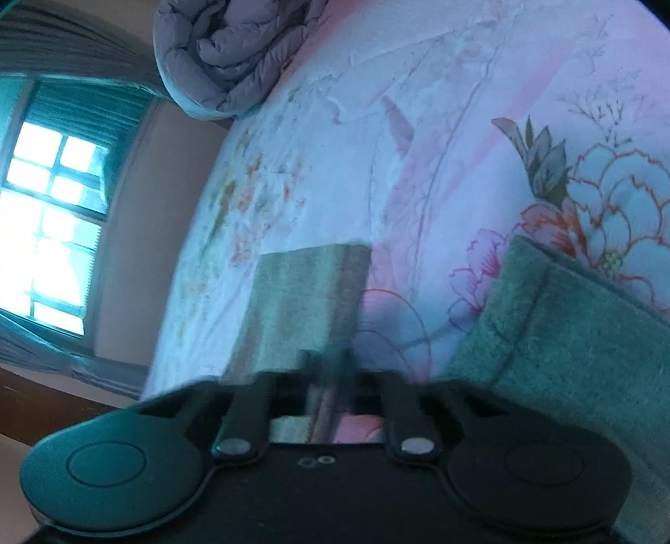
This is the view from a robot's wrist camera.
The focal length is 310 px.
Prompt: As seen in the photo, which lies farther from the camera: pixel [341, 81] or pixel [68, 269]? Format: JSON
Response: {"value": "pixel [68, 269]"}

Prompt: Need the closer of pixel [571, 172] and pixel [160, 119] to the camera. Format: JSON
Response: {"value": "pixel [571, 172]"}

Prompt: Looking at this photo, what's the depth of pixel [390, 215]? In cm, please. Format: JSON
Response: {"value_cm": 14.4}

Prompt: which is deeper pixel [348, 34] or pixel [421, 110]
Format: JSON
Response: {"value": "pixel [348, 34]"}

